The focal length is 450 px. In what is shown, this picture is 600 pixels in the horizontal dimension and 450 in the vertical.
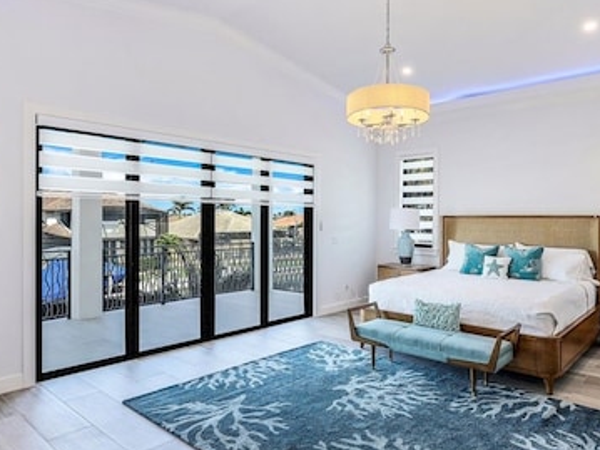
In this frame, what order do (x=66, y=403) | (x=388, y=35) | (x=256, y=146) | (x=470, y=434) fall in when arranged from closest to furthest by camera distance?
(x=470, y=434) → (x=66, y=403) → (x=388, y=35) → (x=256, y=146)

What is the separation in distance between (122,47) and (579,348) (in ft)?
16.7

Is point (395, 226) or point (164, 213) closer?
point (164, 213)

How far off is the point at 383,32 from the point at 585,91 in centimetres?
258

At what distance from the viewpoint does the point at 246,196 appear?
17.8 feet

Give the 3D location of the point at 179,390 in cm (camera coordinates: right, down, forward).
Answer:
(-96, 133, 370)

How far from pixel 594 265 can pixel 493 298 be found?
2015 millimetres

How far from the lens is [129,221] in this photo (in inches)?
177

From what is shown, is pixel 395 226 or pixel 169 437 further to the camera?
pixel 395 226

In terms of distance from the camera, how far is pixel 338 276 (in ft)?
21.9

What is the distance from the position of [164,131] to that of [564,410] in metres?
4.28

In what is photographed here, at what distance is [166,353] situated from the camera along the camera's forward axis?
4713mm

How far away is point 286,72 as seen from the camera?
5.87 meters

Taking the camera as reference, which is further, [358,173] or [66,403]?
[358,173]

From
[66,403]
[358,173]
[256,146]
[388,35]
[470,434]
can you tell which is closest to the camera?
[470,434]

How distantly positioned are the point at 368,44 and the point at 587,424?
4.13 metres

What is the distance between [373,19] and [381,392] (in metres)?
3.53

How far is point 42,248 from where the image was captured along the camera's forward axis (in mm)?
4046

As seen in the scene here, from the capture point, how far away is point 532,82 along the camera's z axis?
5528 millimetres

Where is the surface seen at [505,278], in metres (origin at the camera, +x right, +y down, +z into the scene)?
(2.31, 0.60, 4.94)

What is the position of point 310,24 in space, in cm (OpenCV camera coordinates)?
(12, -212, 479)

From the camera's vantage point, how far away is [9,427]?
313 cm

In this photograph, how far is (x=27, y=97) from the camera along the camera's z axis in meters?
3.87
